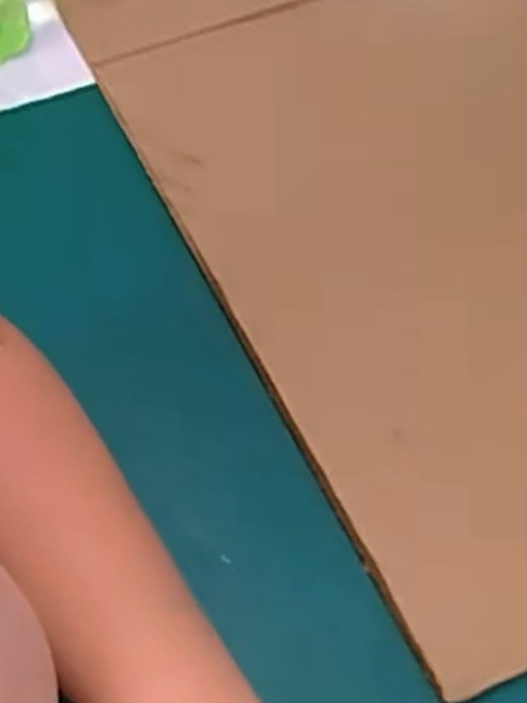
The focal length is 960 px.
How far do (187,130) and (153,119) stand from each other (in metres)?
0.024

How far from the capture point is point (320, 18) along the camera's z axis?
633 mm

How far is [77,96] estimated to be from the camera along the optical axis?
0.602 m

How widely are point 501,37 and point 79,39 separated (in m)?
0.271

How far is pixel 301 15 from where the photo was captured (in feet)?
2.069

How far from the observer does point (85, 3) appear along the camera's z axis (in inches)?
25.48

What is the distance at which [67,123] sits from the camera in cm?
59.8

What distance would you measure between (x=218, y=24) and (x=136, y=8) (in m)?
0.058

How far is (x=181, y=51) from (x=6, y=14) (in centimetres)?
11.6

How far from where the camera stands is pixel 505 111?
0.630 metres

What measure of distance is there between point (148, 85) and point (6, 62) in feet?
0.319

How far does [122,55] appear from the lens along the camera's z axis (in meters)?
0.629

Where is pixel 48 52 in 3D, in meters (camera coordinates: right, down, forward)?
(-0.143, -0.195, 0.634)

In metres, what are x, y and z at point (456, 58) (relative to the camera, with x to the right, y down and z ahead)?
(0.118, -0.181, 0.623)

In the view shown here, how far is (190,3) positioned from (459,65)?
0.176 m

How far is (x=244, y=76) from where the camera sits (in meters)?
0.624

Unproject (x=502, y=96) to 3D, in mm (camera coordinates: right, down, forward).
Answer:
(148, -159, 633)

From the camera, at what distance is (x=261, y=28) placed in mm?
627
